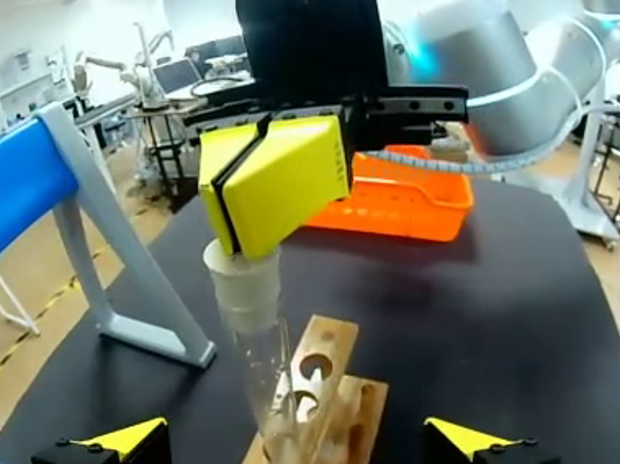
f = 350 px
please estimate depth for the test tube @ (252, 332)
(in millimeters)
101mm or so.
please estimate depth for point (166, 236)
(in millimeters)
530mm or so.
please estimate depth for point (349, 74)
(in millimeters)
143mm or so.
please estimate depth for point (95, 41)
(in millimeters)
3988mm or so.
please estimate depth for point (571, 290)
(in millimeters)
368mm or so.
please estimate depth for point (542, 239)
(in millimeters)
465mm or so.
